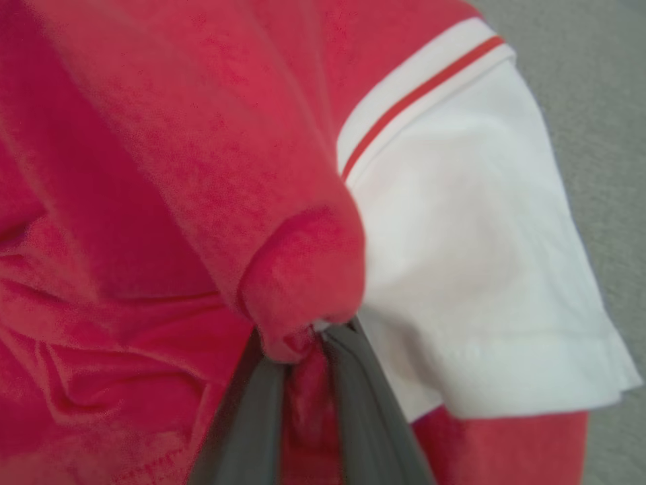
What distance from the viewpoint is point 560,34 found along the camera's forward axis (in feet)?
0.561

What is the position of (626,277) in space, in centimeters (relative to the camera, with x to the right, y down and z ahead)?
(11.8, 1.3, 12.8)

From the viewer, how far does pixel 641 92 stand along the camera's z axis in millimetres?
165

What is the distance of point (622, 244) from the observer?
0.132 metres

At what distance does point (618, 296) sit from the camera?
0.125 m

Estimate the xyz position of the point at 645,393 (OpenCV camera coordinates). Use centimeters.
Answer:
(11.8, 5.5, 11.5)

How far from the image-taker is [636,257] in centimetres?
13.1

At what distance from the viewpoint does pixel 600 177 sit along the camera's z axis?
0.141 m

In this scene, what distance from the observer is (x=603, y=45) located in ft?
0.570

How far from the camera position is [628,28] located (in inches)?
7.33

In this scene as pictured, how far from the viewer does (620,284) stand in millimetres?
126
